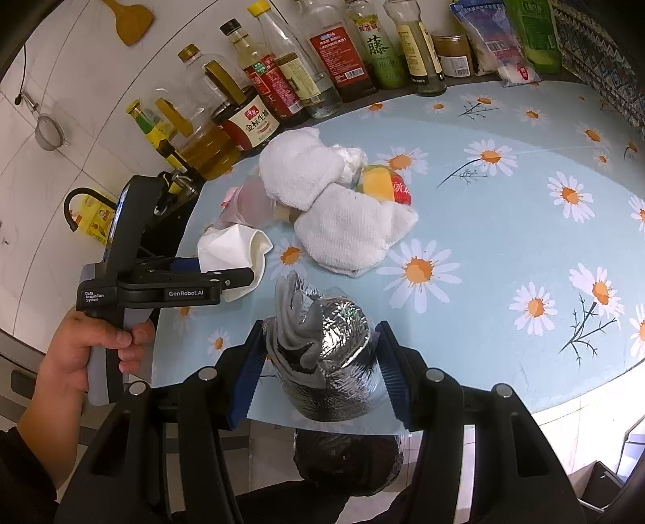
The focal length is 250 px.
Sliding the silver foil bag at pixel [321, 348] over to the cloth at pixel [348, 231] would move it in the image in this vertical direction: up.
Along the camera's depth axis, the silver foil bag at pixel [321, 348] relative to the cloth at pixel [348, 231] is closer.
